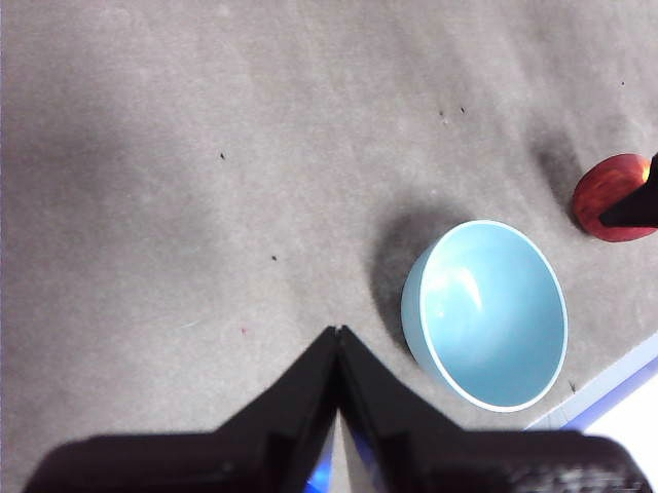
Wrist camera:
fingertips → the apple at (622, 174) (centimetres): 36
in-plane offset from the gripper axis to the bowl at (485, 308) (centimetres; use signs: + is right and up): [11, -10]
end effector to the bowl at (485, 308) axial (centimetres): 21
